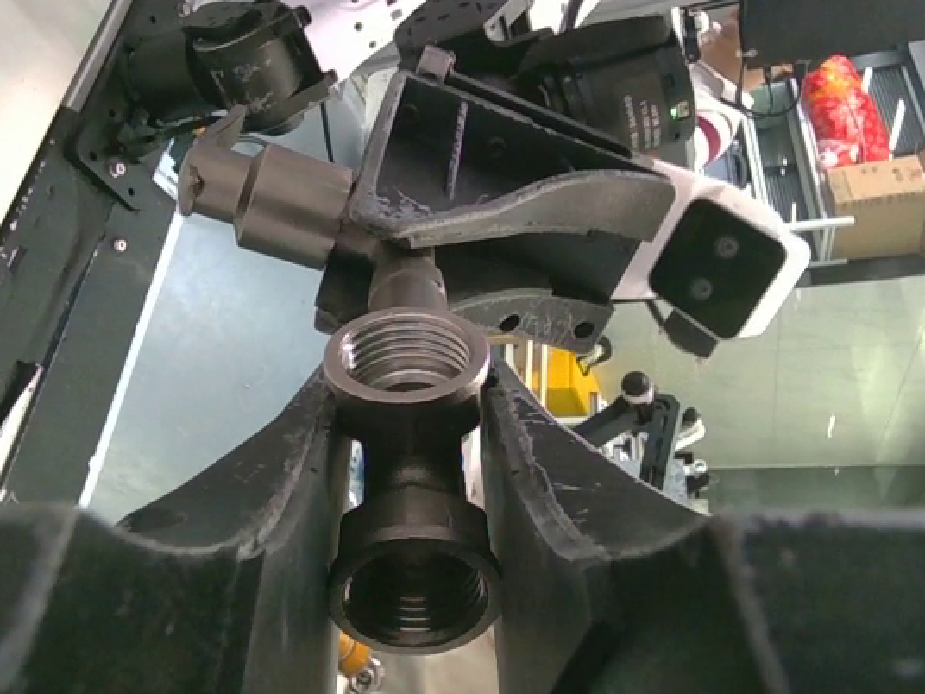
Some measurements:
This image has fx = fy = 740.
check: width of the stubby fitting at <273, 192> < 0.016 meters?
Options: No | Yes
No
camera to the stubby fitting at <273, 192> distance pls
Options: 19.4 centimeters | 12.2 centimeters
19.4 centimeters
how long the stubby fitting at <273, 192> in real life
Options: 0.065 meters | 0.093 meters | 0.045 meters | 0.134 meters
0.045 meters
